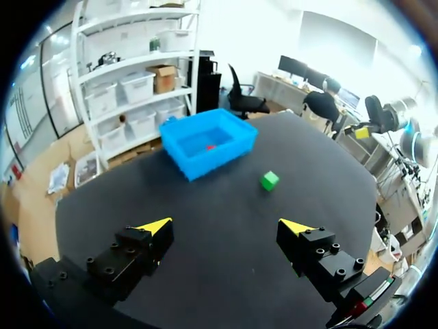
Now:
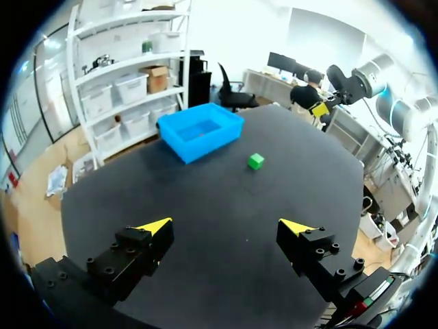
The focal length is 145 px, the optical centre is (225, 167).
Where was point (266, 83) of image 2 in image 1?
[277, 87]
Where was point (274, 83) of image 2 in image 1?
[285, 88]
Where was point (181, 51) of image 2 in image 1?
[190, 50]
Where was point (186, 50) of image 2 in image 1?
[195, 50]
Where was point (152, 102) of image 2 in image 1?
[159, 102]
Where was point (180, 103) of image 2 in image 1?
[188, 105]
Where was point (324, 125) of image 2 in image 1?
[334, 133]
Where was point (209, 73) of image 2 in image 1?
[219, 75]
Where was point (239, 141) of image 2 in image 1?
[250, 155]
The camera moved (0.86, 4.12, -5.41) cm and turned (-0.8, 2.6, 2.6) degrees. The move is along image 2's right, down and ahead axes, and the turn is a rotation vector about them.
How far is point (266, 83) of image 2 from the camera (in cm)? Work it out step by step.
Match in image 1: (277, 87)
Lens distortion: too large to triangulate
Depth by eye ≈ 271.9 cm
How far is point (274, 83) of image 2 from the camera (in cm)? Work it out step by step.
Match in image 1: (285, 88)
Lens distortion: too large to triangulate
Depth by eye ≈ 260.2 cm
